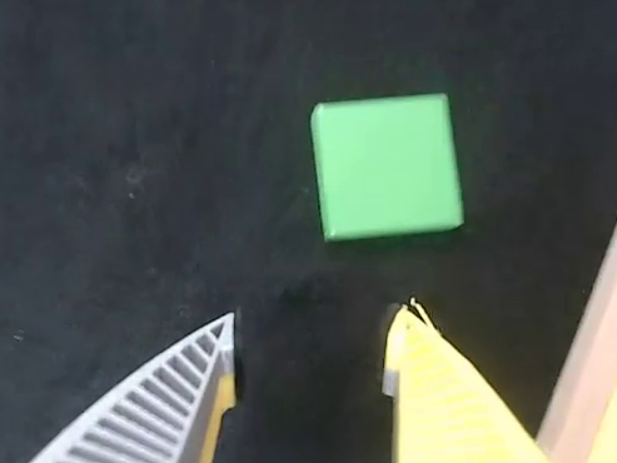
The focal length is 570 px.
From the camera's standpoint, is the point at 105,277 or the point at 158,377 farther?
the point at 105,277

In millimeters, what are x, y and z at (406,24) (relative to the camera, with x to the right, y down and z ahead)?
(27, -58, 163)

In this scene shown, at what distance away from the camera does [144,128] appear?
151 mm

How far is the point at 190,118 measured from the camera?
15.3cm

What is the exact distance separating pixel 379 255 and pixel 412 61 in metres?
0.055

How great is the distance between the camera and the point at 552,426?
0.150 metres

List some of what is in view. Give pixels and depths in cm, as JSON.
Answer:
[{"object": "green square", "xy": [387, 165], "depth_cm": 14.7}]

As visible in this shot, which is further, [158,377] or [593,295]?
[593,295]

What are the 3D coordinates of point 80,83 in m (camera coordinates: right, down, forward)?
(-0.061, -0.040, 0.151)

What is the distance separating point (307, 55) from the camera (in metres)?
0.159

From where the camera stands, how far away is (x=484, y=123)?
16.2cm

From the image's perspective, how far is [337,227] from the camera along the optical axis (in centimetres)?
14.4

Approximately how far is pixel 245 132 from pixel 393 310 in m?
0.063

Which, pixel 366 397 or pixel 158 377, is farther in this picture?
pixel 366 397

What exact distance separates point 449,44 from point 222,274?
9.0 centimetres

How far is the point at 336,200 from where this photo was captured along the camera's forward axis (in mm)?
145

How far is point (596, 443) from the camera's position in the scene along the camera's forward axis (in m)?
0.150

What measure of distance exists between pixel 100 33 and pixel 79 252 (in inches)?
2.35
